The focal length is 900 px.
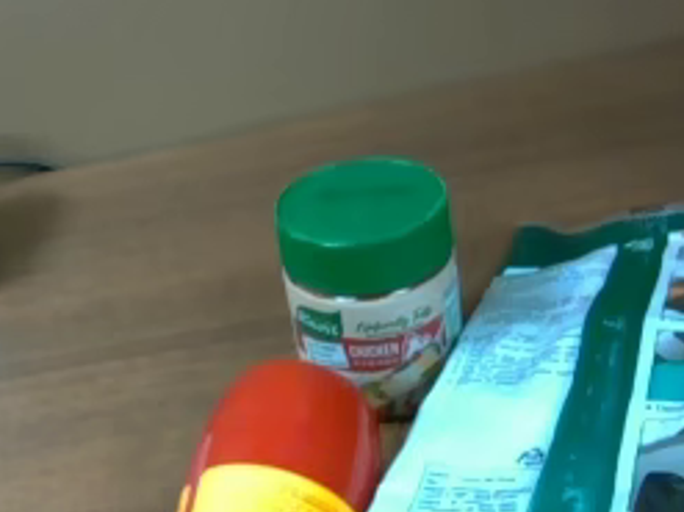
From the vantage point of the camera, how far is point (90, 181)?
58.6cm

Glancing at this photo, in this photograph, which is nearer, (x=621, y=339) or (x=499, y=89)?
(x=621, y=339)

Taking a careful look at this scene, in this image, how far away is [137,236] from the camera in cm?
51.6

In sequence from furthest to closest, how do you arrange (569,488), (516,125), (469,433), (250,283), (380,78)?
(380,78) → (516,125) → (250,283) → (469,433) → (569,488)

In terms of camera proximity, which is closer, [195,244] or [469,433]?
[469,433]

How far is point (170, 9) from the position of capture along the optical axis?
22.28 inches

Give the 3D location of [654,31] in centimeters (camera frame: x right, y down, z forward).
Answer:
(20.7, -15.3, 63.5)

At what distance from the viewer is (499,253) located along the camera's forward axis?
453mm

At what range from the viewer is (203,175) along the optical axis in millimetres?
566

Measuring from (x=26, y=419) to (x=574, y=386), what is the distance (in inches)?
9.17

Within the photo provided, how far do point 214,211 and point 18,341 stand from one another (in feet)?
0.464

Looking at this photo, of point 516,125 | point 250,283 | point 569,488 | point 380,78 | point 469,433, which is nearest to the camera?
point 569,488

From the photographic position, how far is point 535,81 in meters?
0.618

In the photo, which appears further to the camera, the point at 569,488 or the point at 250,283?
the point at 250,283

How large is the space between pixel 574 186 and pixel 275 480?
0.288m

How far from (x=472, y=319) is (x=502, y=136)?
8.31 inches

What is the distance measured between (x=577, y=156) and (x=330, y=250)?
244mm

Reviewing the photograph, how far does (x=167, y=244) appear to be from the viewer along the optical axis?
0.502 meters

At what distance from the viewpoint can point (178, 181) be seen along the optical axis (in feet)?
1.862

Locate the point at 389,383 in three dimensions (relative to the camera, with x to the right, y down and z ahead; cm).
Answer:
(1.6, 4.7, 35.2)

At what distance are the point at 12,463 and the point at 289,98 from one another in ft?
1.078

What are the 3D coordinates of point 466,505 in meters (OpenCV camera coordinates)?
(0.033, 0.069, 0.267)

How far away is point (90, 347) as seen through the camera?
429 millimetres
